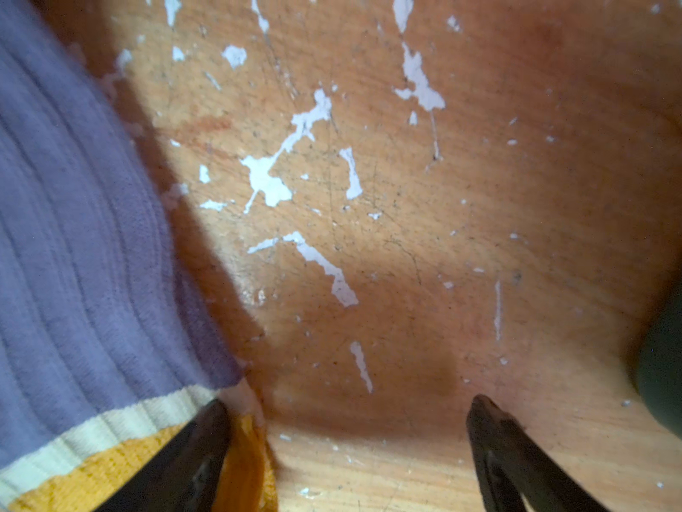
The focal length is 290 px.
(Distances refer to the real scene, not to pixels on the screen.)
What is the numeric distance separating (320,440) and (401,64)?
122 mm

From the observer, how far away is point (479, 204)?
0.092 m

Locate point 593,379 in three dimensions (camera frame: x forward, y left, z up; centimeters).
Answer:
(10.3, -9.3, -4.3)

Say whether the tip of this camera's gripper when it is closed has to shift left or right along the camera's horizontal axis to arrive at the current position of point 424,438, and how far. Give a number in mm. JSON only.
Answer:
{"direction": "right", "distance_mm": 29}

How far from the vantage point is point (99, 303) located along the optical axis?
89 mm

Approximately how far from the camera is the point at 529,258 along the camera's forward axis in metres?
0.096

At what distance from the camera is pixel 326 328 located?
0.325 feet

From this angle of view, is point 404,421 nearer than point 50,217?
No

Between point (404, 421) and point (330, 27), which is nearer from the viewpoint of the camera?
point (330, 27)

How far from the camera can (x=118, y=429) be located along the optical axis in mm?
98

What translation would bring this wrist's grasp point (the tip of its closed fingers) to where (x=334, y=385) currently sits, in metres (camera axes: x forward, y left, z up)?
(0.007, 0.005, 0.006)

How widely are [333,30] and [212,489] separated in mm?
130

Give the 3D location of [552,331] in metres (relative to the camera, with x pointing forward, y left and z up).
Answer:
(0.100, -0.076, -0.025)

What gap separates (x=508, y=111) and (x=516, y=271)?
49mm

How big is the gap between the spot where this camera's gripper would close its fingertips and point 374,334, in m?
0.025

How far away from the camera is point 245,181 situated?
0.297 ft

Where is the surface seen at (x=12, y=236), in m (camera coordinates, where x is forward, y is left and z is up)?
(0.082, 0.090, 0.005)

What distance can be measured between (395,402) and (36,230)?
0.395ft

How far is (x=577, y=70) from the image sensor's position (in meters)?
0.086

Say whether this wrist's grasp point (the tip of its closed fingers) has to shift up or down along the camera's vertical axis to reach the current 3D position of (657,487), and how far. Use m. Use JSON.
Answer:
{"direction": "down", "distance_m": 0.038}

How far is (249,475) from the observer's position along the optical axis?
0.098 m

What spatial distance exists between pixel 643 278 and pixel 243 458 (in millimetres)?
150

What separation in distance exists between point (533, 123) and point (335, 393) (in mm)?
107

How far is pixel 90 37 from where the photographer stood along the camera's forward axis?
83mm
